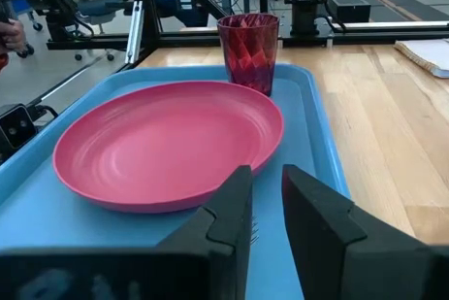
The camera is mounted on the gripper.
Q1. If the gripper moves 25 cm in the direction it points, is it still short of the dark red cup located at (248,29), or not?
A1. yes

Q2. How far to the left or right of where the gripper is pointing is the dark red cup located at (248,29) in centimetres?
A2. 0.5 cm to the left

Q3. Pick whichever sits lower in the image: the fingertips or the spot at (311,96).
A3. the fingertips

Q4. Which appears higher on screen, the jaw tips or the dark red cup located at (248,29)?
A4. the dark red cup located at (248,29)

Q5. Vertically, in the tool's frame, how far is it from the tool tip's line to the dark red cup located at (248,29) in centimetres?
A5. 2.9 cm up

